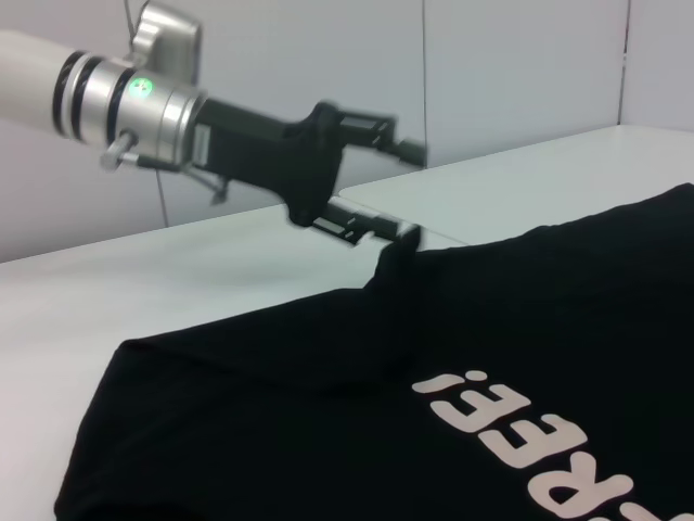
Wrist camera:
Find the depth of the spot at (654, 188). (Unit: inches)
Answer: 31.7
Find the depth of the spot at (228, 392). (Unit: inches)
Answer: 16.7
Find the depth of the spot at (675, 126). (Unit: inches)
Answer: 42.8
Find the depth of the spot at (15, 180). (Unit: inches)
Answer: 29.0
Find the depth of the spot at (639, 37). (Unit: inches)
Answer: 43.0
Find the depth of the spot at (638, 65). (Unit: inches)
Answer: 43.7
